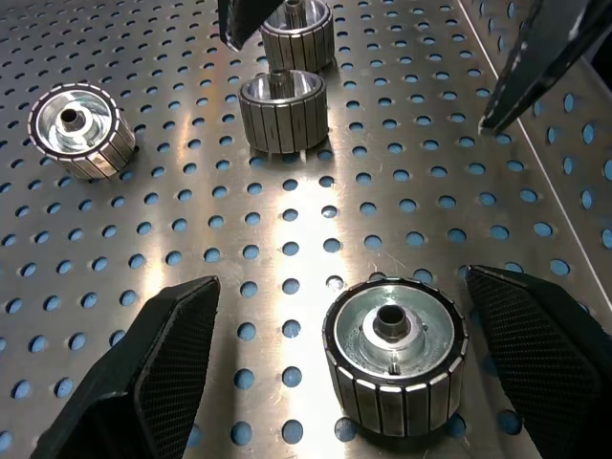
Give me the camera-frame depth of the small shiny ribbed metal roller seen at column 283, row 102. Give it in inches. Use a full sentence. The depth at the small shiny ribbed metal roller seen at column 283, row 102 is 5.4 inches.
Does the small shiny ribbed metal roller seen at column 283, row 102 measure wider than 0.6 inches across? yes
